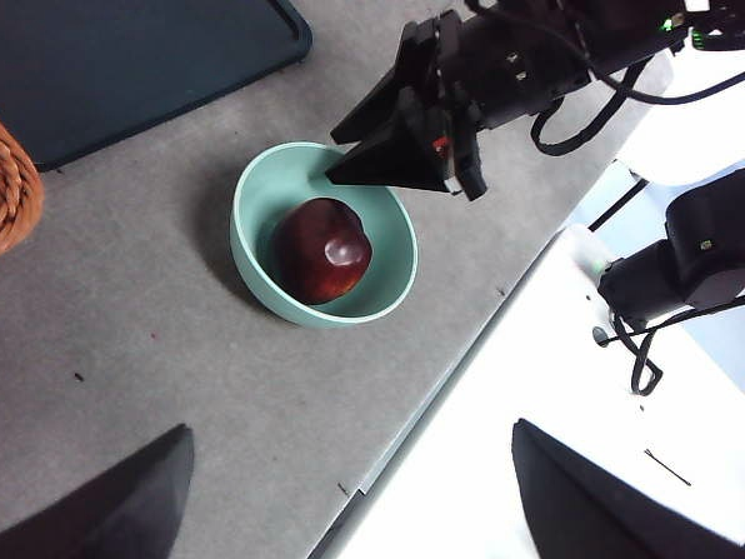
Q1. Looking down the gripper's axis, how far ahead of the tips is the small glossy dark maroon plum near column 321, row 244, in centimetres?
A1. 22

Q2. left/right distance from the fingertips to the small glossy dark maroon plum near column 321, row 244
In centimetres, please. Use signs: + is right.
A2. -2

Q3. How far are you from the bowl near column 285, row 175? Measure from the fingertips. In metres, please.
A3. 0.27

